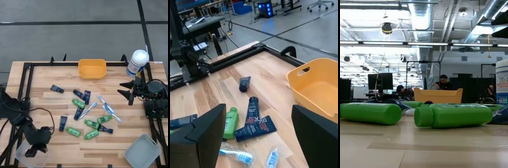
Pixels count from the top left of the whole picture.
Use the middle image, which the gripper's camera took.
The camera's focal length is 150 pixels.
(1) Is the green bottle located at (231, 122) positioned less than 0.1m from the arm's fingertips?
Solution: no
